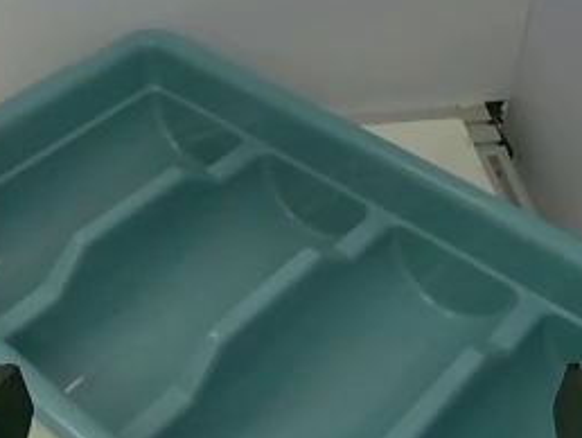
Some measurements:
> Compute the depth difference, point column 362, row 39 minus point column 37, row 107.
120 millimetres
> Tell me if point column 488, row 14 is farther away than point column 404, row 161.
Yes
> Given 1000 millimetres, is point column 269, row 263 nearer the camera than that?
Yes
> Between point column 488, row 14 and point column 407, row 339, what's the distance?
321 millimetres
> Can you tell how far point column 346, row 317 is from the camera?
588 millimetres
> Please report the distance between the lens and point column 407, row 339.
586 millimetres
